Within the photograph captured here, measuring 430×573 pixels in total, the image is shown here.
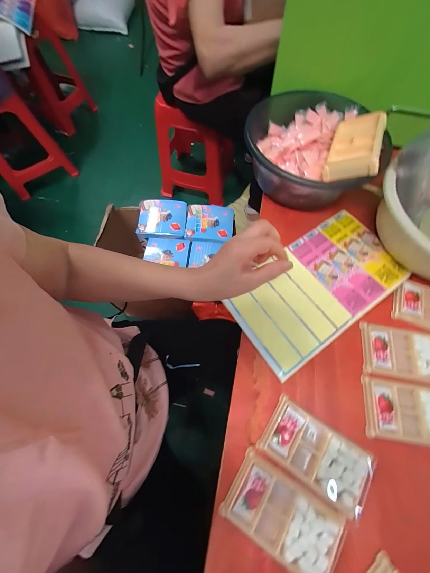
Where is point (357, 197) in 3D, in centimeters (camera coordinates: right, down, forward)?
(30.3, -18.9, 46.9)

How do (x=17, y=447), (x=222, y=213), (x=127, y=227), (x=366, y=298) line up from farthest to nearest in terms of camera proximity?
(x=127, y=227) > (x=222, y=213) > (x=366, y=298) > (x=17, y=447)

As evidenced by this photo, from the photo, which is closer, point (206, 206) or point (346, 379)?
point (346, 379)

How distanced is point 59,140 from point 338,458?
2.054 m

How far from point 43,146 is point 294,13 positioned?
134.9 cm

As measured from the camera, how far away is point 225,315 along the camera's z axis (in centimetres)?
57.7

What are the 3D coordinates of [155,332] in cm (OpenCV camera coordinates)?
(-17.9, 13.8, 65.8)

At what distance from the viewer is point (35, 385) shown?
18.1 cm

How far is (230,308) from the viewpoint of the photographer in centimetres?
36.8

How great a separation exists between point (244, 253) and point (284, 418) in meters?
0.239

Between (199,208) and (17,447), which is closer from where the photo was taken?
(17,447)

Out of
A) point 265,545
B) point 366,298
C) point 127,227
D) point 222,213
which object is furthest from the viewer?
point 127,227

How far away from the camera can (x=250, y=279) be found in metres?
0.280

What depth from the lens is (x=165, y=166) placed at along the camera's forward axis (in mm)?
1158

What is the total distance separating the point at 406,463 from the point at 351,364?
0.145 metres

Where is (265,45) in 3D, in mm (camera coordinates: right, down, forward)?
(104, -492, 452)

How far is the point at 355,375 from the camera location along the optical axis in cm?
34.8

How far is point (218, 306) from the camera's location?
622mm

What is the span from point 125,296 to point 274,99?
0.513 m

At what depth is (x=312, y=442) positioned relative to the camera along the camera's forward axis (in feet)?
1.006

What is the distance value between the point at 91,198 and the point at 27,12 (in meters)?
0.910

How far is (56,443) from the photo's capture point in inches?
6.84

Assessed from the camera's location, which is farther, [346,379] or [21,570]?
[346,379]
